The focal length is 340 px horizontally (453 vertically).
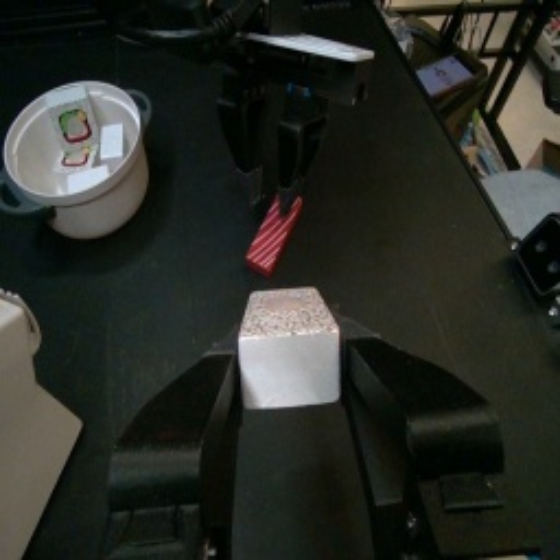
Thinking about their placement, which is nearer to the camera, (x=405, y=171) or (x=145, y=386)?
(x=145, y=386)

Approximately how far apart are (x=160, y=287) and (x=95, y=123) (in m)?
0.15

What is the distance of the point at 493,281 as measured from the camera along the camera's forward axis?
337 mm

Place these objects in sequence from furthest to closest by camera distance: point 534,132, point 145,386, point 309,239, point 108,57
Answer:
point 534,132
point 108,57
point 309,239
point 145,386

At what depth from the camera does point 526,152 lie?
1.28 metres

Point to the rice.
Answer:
(285, 327)

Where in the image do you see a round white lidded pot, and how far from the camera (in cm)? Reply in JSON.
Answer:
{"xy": [77, 160], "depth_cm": 34.8}

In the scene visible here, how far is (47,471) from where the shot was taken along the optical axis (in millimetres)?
232

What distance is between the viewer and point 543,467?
268 mm

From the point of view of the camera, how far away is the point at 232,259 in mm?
331

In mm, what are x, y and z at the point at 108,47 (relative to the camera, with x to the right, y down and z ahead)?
(-234, -239, 460)

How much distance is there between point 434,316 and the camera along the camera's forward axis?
1.040ft

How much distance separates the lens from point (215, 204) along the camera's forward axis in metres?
0.36

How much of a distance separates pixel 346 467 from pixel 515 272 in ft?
0.76

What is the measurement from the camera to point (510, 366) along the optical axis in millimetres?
301

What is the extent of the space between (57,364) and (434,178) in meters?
0.40

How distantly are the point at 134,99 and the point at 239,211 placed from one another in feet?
0.47

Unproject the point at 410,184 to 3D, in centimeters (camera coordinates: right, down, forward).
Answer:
(14.4, -8.2, 38.3)

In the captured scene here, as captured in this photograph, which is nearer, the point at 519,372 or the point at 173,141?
the point at 519,372
